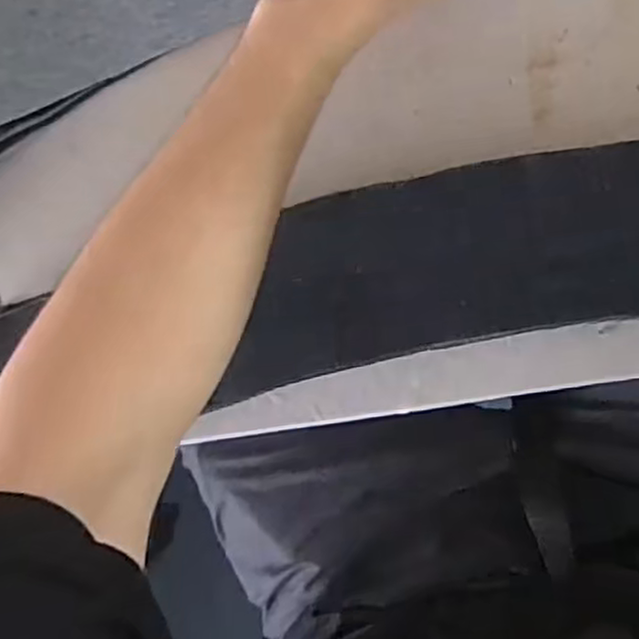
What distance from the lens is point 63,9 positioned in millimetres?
392

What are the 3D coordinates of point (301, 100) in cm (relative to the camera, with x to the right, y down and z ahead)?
(-0.7, -9.1, 27.6)

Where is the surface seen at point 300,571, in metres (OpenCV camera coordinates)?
(-0.009, 0.153, 0.501)

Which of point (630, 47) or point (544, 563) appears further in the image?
point (544, 563)

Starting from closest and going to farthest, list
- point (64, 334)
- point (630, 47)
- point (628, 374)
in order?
point (64, 334) → point (630, 47) → point (628, 374)

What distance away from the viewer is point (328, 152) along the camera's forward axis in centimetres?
38.1

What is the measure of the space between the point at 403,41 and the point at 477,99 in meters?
0.054

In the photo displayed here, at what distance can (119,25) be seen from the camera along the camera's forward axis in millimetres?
390

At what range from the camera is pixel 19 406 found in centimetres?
25.9

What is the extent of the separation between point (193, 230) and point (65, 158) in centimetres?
20.0

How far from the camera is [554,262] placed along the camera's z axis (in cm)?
34.2

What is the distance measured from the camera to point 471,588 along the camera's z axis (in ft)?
1.317

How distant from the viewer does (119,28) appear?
39.1cm

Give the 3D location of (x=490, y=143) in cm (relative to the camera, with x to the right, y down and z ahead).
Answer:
(9.5, -9.8, 36.8)

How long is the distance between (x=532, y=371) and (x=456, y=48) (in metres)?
0.184

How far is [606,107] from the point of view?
13.65 inches

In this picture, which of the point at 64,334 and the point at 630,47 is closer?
the point at 64,334

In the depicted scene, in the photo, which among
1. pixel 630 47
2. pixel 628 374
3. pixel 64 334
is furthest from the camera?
pixel 628 374

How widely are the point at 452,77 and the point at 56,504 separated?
27.3 centimetres

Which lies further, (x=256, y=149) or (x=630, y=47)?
(x=630, y=47)

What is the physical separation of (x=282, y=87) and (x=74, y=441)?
0.147 m

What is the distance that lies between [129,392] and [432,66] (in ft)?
0.767

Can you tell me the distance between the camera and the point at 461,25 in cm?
35.9
